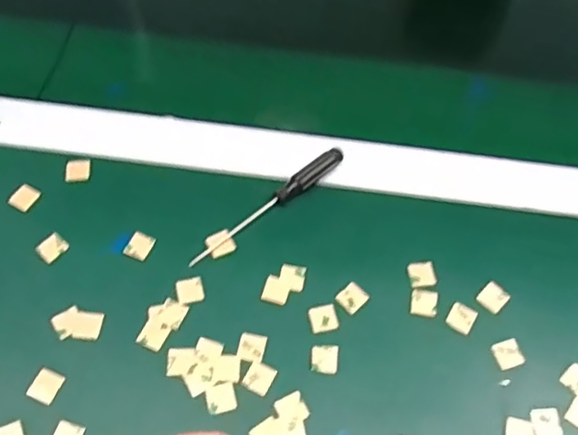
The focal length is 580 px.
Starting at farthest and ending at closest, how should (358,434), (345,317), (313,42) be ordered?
1. (313,42)
2. (345,317)
3. (358,434)

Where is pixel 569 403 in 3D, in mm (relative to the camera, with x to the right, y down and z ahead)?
(165, 109, 343)

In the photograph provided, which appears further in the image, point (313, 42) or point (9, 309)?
point (313, 42)

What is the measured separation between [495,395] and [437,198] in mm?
140

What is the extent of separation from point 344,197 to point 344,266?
0.053m

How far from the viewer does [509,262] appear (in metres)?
0.394

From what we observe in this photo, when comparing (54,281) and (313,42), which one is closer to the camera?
(54,281)

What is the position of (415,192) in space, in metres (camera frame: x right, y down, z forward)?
(0.090, -0.018, 0.418)

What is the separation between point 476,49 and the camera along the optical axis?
3.699 feet

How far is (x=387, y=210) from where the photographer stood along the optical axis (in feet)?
1.340

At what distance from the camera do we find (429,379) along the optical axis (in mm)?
348

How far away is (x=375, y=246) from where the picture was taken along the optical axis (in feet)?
1.280

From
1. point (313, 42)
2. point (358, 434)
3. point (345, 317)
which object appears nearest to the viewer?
point (358, 434)

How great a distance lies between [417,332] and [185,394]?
14.5cm

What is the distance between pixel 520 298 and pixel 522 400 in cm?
6.7

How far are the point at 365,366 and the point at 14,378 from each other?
20.4cm

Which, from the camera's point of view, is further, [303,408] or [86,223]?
[86,223]

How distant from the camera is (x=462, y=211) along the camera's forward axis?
1.353 ft

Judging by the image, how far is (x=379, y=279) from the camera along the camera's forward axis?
0.378 metres

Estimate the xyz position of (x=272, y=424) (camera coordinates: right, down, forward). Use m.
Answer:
(-0.009, 0.116, 0.328)

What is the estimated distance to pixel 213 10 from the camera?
1.046 meters

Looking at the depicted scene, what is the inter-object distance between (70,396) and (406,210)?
24.5cm

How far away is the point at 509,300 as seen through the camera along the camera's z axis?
375 millimetres
